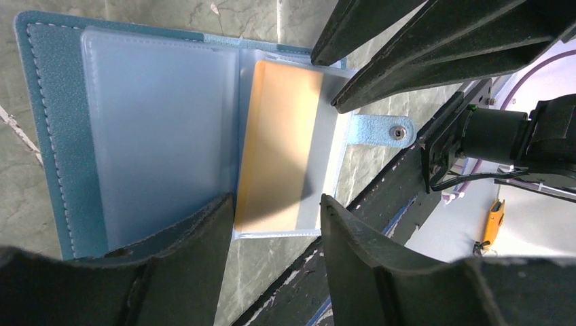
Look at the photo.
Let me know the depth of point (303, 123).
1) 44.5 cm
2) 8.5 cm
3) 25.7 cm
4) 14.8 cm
4) 14.8 cm
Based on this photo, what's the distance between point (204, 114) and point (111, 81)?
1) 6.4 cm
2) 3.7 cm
2) 3.7 cm
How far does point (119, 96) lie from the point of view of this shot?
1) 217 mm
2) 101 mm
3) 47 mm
2) 101 mm
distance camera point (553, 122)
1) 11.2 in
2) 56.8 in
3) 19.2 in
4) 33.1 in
1) 11.2 in
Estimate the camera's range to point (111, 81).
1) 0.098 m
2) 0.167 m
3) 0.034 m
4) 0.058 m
1) 0.098 m
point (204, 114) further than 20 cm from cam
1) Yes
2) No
2) No
